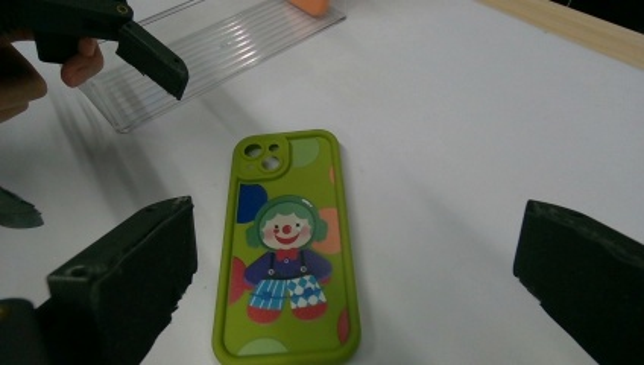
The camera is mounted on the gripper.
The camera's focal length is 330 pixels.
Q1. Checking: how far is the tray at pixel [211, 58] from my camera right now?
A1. 321 mm

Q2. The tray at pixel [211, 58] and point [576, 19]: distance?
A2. 390 mm

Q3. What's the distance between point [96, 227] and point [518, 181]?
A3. 284 mm

